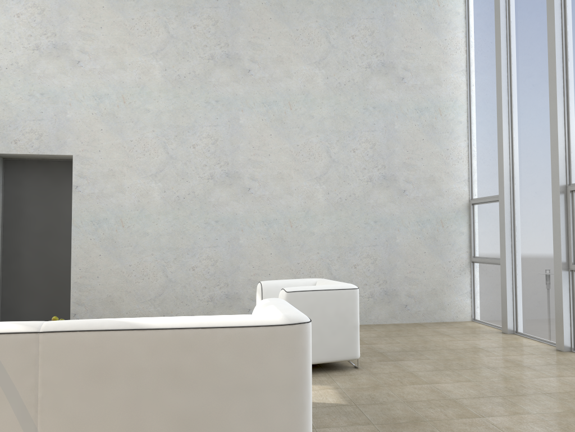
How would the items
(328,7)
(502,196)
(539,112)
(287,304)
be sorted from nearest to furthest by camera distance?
1. (287,304)
2. (539,112)
3. (502,196)
4. (328,7)

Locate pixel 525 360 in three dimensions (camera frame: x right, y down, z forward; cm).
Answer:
(214, 130, 448)

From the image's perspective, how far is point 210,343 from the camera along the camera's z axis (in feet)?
7.92

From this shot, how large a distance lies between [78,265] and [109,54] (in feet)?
8.38

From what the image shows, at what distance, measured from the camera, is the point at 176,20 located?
243 inches

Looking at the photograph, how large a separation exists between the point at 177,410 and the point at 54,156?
4.56m

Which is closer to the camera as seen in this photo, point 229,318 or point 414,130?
point 229,318

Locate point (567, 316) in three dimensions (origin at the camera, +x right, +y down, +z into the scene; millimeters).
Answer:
(2720, 979, 4839)

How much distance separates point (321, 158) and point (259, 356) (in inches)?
167

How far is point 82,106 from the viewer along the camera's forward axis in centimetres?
595

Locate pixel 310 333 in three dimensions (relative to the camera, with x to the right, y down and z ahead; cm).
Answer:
(12, 60, 254)

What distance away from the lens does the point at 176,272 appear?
6.04m

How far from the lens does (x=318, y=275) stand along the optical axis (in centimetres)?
632

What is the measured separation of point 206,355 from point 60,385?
67 cm

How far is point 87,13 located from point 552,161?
18.0 feet

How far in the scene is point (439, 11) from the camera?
22.2 ft

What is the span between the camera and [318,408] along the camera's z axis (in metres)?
3.25

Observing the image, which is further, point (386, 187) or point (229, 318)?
point (386, 187)

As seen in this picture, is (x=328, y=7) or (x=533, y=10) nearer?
(x=533, y=10)

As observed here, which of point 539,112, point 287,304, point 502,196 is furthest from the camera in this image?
point 502,196

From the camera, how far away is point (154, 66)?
20.0ft

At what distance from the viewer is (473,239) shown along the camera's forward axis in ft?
21.8

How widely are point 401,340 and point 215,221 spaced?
2.58 m
